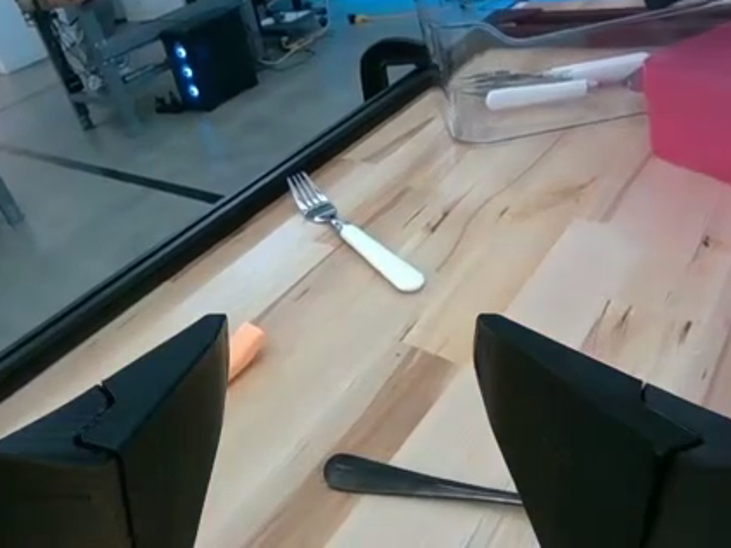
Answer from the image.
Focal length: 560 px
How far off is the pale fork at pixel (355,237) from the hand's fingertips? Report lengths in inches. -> About 10.9 in from the pale fork at pixel (355,237).
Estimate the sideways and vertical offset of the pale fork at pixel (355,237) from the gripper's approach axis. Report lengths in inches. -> The alignment correction needed for the pale fork at pixel (355,237) in the gripper's frame is 1.1 in right and 2.9 in down.
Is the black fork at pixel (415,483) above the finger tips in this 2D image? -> No.
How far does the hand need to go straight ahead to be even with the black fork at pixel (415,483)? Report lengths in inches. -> 3.4 in in the pointing direction.
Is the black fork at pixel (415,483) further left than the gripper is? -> No.
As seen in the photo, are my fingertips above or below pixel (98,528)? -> In the photo, the fingertips are above pixel (98,528).
